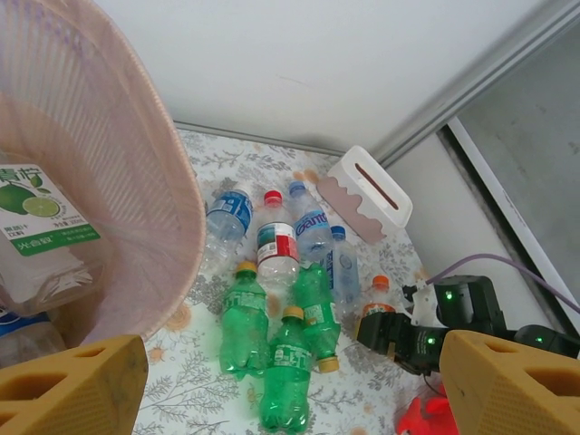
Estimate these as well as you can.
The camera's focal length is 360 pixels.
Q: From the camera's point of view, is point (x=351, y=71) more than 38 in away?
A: No.
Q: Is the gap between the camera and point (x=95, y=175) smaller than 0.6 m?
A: Yes.
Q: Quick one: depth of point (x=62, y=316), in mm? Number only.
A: 305
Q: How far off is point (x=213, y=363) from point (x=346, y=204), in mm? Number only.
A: 413
